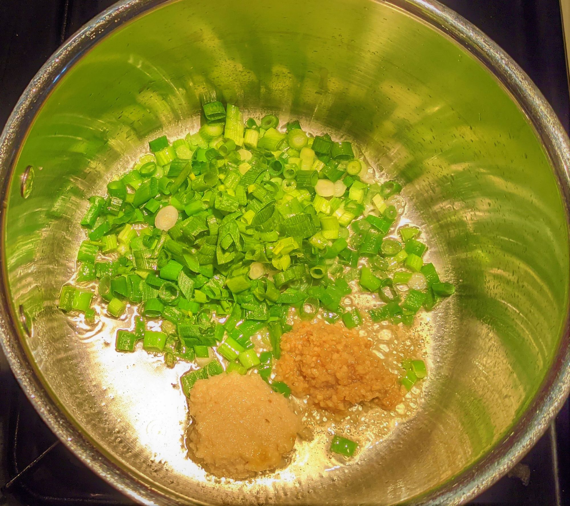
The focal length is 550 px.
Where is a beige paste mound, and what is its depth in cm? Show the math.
Location: (334, 367)
Endpoints: (281, 344), (401, 396)
Span in the image = √((401 - 281)² + (396 - 344)²) = 131 px
True span ≈ 4.8 cm
Distance from the camera = focal length · true span / span in the image = 550 · 4.8 / 131 = 20.2 cm
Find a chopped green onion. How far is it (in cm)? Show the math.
Location: (246, 238)
Endpoints: (78, 252), (417, 235)
Span in the image = √((417 - 78)² + (252 - 235)²) = 339 px
True span ≈ 13.6 cm
Distance from the camera = focal length · true span / span in the image = 550 · 13.6 / 339 = 22.1 cm
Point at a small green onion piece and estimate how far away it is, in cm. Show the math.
Location: (234, 124)
Endpoints: (230, 103), (236, 144)
Span in the image = √((236 - 230)² + (144 - 103)²) = 41 px
True span ≈ 1.7 cm
Distance from the camera = focal length · true span / span in the image = 550 · 1.7 / 41 = 22.8 cm
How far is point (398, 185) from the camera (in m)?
0.23
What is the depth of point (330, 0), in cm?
19.4
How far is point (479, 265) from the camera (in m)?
0.22
